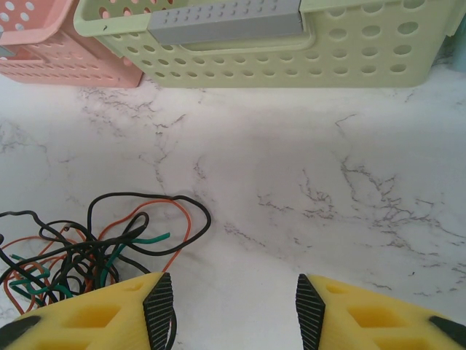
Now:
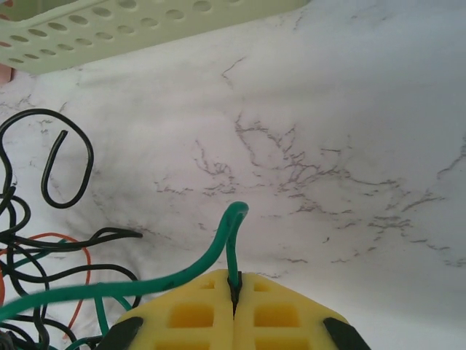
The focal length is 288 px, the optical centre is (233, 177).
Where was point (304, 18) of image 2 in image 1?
[415, 95]
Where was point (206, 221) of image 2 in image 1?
[301, 237]
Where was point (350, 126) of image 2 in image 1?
[445, 186]
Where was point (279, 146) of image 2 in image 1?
[379, 190]
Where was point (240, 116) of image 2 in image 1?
[347, 158]
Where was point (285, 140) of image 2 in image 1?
[385, 185]
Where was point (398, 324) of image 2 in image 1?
out of view
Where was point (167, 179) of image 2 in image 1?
[271, 195]
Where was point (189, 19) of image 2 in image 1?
[323, 76]
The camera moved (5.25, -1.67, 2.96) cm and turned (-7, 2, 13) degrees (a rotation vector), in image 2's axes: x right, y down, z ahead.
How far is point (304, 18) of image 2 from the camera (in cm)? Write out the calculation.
Match in image 1: (415, 95)
Lens distortion: small
With the camera's turn undone = (415, 95) rotated by (7, -2, -13) degrees = (383, 18)
Disparity in x = 383 - 304 = 79 px
Pixels from centre = 383 - 233 = 150 px
Depth = (focal length · move right - pixels from centre · move ahead) / disparity = (288 · 5.25 - 150 · 2.96) / 79 = (1512 - 444) / 79 = 1068 / 79 = 13.5 cm
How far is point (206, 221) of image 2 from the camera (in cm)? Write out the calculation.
Match in image 1: (301, 237)
Lens distortion: small
With the camera's turn undone = (301, 237) rotated by (7, -2, -13) degrees = (297, 186)
Disparity in x = 297 - 206 = 91 px
Pixels from centre = 297 - 233 = 64 px
Depth = (focal length · move right - pixels from centre · move ahead) / disparity = (288 · 5.25 - 64 · 2.96) / 91 = (1512 - 189.44) / 91 = 1322.56 / 91 = 14.5 cm
